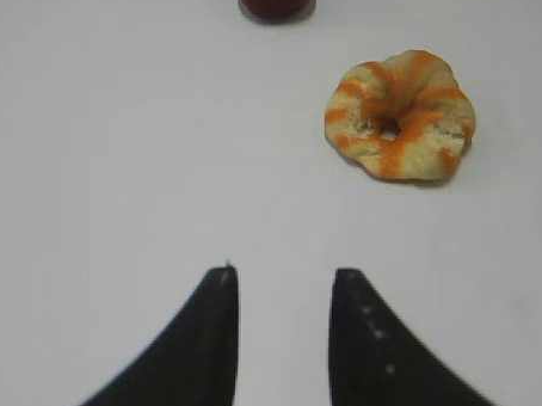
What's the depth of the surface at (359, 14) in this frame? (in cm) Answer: 48.5 centimeters.
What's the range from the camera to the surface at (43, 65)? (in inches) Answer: 17.0 inches.
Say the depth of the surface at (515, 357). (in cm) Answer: 32.9 centimeters.
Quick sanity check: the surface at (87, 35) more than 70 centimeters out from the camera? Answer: Nope.
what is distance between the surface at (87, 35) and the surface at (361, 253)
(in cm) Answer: 27.3 centimeters.
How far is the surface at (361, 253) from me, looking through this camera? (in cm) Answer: 35.6 centimeters.
